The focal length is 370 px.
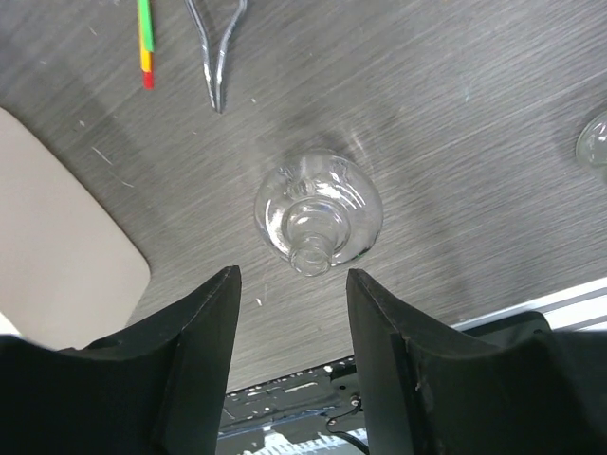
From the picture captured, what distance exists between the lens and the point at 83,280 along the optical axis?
246mm

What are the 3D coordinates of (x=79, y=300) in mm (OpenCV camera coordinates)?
(-141, 44, 237)

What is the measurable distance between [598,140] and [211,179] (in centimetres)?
25.5

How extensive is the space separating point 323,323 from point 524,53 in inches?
9.74

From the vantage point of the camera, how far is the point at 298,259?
19.1 centimetres

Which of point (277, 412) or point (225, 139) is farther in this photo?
point (277, 412)

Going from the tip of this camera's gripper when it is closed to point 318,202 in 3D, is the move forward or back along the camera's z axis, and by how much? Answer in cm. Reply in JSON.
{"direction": "forward", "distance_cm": 5.9}

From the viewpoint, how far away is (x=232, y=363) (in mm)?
381

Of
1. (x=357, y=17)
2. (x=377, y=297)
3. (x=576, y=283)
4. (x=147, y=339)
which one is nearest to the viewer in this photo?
(x=147, y=339)

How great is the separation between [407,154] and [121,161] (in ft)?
0.667

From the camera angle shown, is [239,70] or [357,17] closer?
[357,17]

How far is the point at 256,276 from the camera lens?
1.035 feet

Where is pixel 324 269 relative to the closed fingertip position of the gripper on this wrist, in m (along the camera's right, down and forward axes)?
(0.016, 0.002, 0.041)

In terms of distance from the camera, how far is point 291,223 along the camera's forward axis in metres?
0.211

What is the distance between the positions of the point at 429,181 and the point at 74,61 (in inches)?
9.70

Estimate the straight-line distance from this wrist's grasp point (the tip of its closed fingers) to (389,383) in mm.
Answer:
74

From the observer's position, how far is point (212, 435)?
0.335 feet

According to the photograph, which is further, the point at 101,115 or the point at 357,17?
the point at 101,115

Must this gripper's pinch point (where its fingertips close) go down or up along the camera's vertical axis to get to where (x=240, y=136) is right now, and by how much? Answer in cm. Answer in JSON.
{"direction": "up", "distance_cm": 8.2}

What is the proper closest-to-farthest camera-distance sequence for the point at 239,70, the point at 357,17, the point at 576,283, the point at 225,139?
the point at 357,17
the point at 239,70
the point at 225,139
the point at 576,283

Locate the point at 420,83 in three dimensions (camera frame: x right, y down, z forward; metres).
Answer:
(0.074, -0.089, 0.223)

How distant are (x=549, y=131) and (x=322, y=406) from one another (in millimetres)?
329

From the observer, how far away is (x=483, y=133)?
0.234 m

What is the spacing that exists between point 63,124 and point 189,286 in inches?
6.26

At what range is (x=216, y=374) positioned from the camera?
0.106 m

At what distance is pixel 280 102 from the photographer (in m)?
0.238

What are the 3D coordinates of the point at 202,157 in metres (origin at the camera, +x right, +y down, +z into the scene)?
(-0.068, -0.052, 0.264)
